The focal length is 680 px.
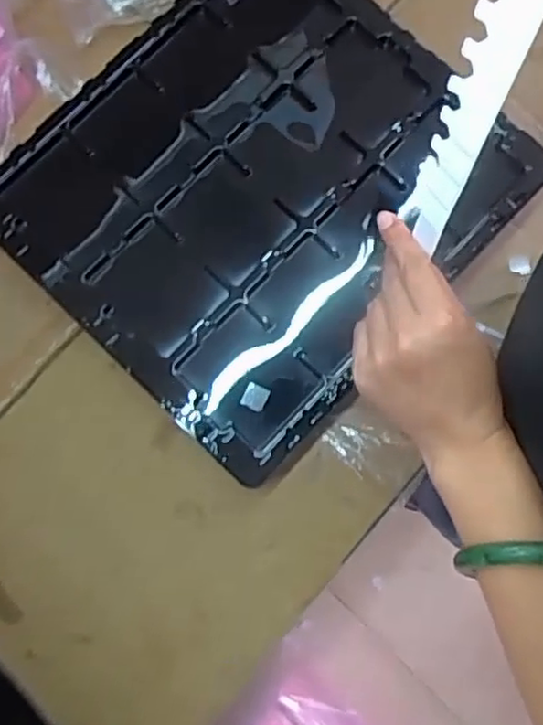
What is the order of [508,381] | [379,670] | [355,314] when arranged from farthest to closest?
[379,670] → [355,314] → [508,381]

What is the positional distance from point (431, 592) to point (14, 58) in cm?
112.8

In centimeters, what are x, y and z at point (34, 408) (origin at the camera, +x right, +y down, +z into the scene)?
(-20.6, 3.9, 59.9)

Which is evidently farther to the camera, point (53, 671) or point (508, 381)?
point (53, 671)

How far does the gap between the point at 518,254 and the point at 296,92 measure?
0.811 feet

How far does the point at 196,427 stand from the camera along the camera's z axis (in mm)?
539

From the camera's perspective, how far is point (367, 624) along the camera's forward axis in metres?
1.26

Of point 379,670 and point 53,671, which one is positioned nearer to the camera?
point 53,671

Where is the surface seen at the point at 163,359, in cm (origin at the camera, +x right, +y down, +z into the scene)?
(-8.7, -0.3, 55.1)

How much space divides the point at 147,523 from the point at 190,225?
25.9 cm

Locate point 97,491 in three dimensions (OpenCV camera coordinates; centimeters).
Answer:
(-14.9, 11.0, 59.7)

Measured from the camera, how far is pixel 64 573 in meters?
0.59

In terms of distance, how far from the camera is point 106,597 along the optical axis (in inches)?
23.01

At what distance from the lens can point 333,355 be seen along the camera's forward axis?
0.55m

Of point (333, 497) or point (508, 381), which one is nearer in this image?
point (508, 381)

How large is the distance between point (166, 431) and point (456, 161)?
35.6 cm

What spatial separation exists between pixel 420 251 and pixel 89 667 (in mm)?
424

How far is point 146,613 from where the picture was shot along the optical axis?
0.58 metres

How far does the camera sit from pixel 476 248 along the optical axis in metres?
0.56

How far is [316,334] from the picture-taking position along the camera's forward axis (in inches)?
21.73

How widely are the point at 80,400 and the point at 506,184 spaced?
40.5 cm

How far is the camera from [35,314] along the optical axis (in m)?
0.59

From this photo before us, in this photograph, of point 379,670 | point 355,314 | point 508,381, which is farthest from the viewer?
point 379,670
